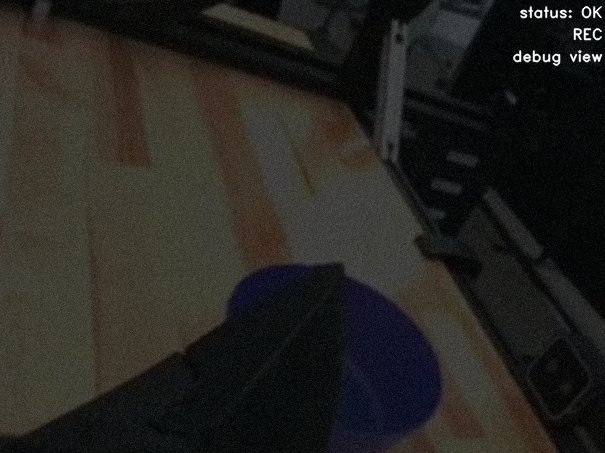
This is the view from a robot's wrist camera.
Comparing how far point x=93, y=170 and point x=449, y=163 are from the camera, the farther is point x=449, y=163.
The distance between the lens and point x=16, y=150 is 498 mm.
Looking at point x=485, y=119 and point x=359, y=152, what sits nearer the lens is point x=359, y=152.
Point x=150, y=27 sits 721 mm from the camera.
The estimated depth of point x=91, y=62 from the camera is 641 mm.
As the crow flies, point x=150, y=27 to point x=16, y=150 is 267 mm.
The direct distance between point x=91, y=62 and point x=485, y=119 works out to 505 mm.
